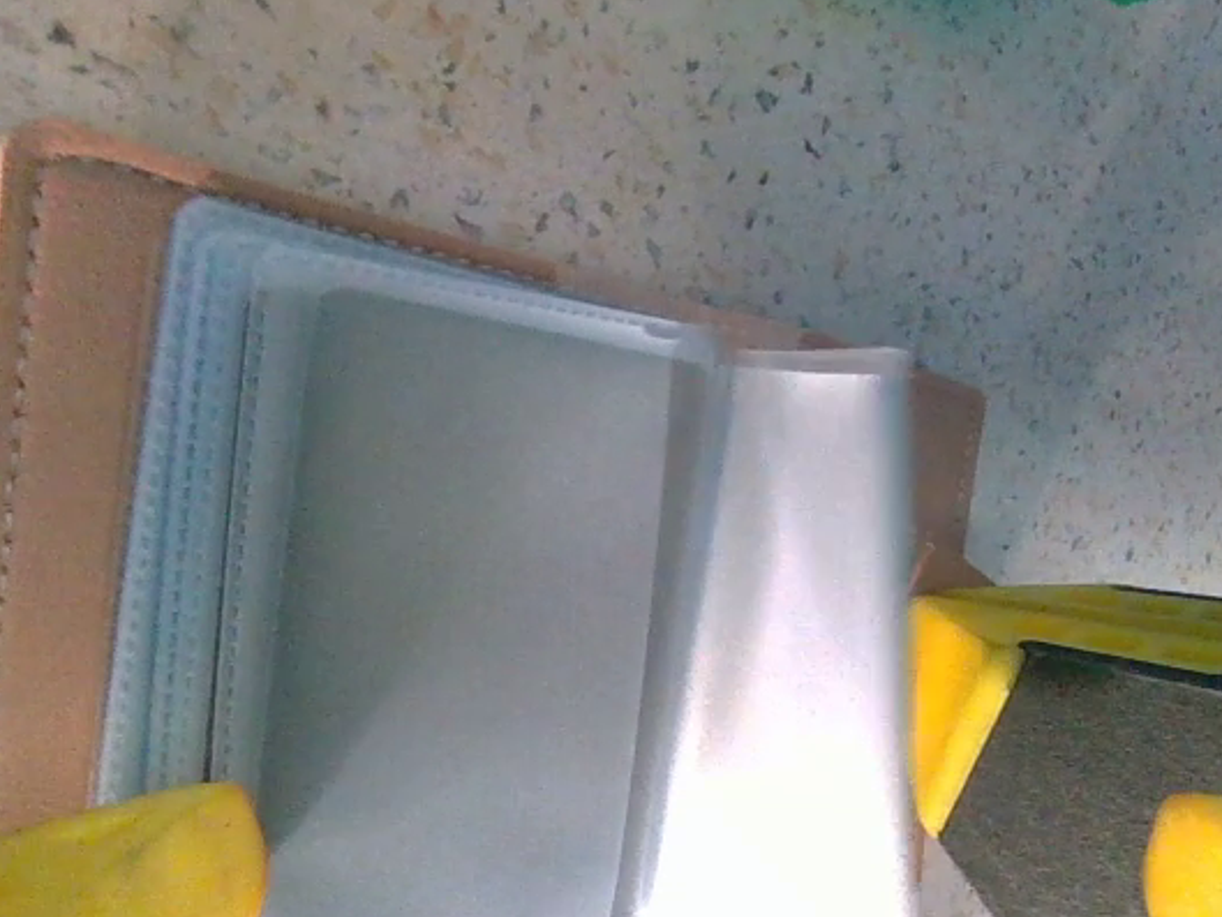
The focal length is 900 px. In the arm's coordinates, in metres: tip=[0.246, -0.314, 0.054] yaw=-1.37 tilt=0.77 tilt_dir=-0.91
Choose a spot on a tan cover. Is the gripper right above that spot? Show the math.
Tan cover: pixel (82, 202)
Spot straight below the gripper: (521, 733)
Gap right in the image ≈ -0.044 m
Gap up in the image ≈ 0.065 m
Image right, in the arm's axes = (cos(yaw), sin(yaw)) = (cos(-1.37), sin(-1.37)) = (0.199, -0.980)
Image up, in the arm's axes = (-sin(yaw), cos(yaw)) = (0.980, 0.199)
Move = gap right × image right + gap up × image up = -0.044 × (0.199, -0.980) + 0.065 × (0.980, 0.199) = (0.055, 0.056) m
New position = tip + move = (0.246, -0.314) + (0.055, 0.056) = (0.301, -0.258) m
Length of the move = √(0.055² + 0.056²) = 0.078 m
Lined up (within 0.02 m)? 0.078 ≥ 0.02, so no
